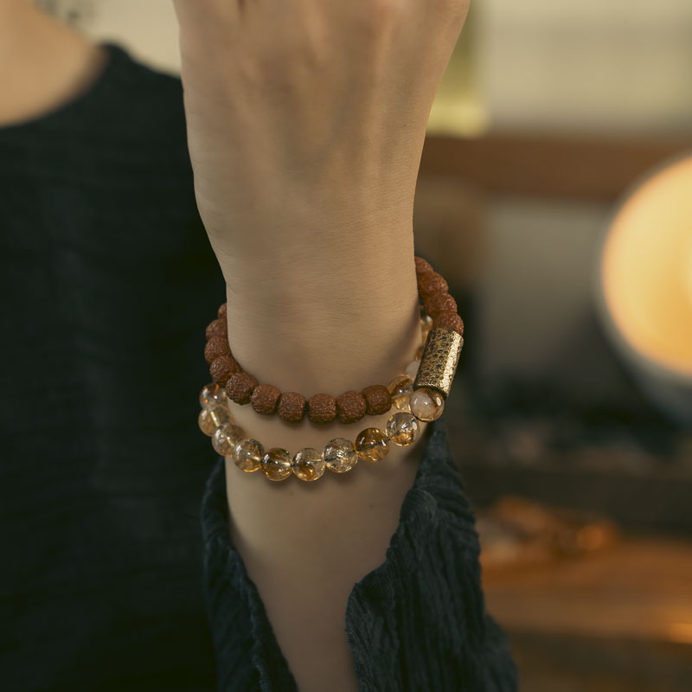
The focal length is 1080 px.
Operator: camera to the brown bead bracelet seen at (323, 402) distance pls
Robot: 297 mm.
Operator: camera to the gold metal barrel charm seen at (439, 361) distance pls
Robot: 298 mm.
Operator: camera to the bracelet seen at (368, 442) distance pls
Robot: 301 mm.
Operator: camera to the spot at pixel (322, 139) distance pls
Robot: 268 mm.
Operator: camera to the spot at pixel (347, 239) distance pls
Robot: 284 mm.
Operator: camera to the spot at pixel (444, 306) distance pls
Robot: 311 mm.
